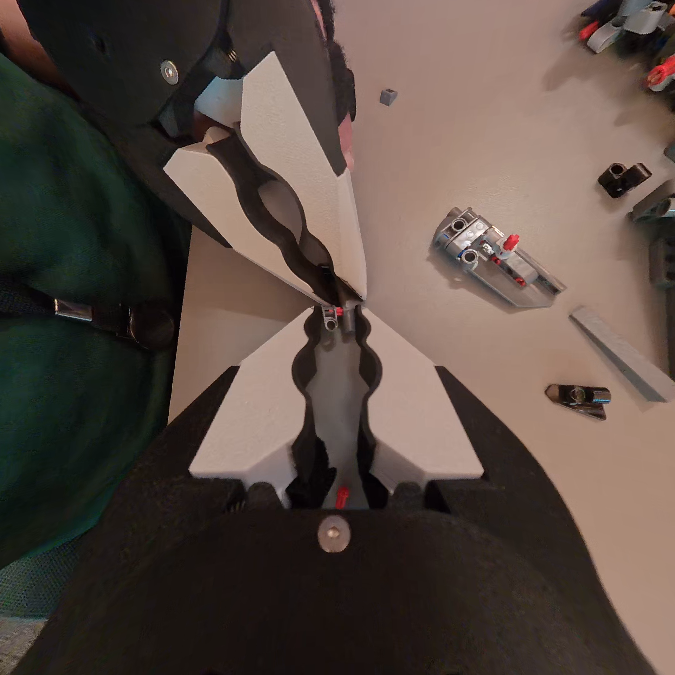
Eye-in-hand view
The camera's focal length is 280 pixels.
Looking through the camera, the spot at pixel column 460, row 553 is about 47 millimeters away.
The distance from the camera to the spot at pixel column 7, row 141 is 137 millimeters.
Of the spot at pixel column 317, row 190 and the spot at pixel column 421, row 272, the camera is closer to the spot at pixel column 317, row 190.
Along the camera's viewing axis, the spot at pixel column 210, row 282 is 189 millimeters out.
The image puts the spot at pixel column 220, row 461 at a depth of 65 millimeters.
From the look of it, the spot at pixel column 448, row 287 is 154 millimeters from the camera.
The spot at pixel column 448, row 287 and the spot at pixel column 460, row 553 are 130 millimeters apart.
